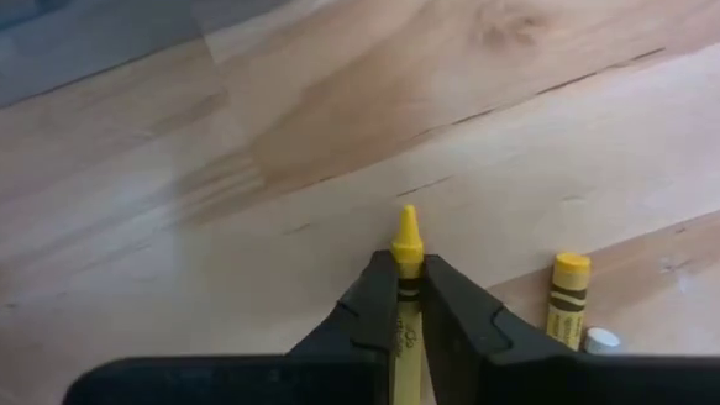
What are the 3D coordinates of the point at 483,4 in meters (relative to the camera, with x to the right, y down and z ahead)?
(0.028, -0.045, 0.090)

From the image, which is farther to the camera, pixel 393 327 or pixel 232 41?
pixel 232 41

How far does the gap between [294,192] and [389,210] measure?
0.98 inches

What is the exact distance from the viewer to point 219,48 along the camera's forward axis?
9.3 centimetres

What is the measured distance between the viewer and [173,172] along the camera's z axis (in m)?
0.101

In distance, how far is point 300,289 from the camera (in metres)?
0.110

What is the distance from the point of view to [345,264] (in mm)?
108

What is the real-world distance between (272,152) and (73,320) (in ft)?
0.245

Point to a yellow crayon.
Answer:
(405, 254)

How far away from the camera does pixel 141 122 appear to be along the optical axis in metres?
0.098

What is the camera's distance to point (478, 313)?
2.78 inches

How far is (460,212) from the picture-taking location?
0.104 metres

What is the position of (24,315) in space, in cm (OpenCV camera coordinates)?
(-9.3, 3.1, 11.2)

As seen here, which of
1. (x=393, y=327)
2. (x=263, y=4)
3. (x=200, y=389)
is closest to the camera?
(x=200, y=389)

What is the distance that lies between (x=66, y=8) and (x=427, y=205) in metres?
0.095

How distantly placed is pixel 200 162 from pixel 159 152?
10 mm

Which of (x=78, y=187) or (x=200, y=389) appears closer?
(x=200, y=389)

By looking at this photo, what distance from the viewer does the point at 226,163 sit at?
10.1cm
